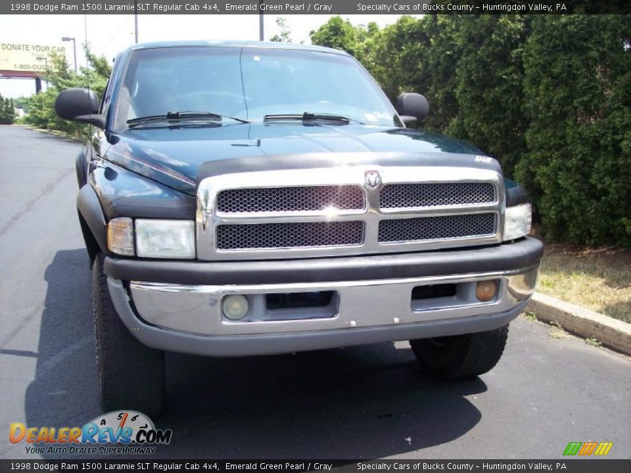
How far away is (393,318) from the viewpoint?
2.81m

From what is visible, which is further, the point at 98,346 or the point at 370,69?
the point at 370,69

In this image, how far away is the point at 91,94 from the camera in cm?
440

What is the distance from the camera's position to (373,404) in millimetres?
3578

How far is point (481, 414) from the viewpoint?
11.4 feet

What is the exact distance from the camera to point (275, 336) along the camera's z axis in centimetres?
269

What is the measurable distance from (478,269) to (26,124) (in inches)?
2394

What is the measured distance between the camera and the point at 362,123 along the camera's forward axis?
4.00 metres

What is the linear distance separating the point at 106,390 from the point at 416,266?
1.54m

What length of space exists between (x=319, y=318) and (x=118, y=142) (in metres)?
1.56

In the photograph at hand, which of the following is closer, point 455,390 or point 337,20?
point 455,390

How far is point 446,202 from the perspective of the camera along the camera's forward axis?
3.01 metres

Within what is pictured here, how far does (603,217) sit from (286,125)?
3.96 meters

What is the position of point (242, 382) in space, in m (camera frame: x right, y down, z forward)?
(-0.43, 0.87, 3.87)

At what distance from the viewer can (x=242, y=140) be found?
3.16 metres

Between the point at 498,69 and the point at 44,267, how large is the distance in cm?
548

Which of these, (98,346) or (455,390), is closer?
(98,346)

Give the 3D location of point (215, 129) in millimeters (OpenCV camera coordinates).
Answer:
(-542, -581, 3494)

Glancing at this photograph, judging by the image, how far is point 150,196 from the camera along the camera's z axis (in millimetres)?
2744

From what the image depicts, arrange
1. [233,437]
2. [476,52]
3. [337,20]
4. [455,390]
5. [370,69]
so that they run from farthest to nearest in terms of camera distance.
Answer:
[337,20] → [370,69] → [476,52] → [455,390] → [233,437]

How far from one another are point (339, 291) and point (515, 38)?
19.0 ft

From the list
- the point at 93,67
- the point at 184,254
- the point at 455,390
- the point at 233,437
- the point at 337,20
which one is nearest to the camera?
the point at 184,254

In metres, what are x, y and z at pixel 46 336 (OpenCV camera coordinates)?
(-1.94, 0.72, 4.66)
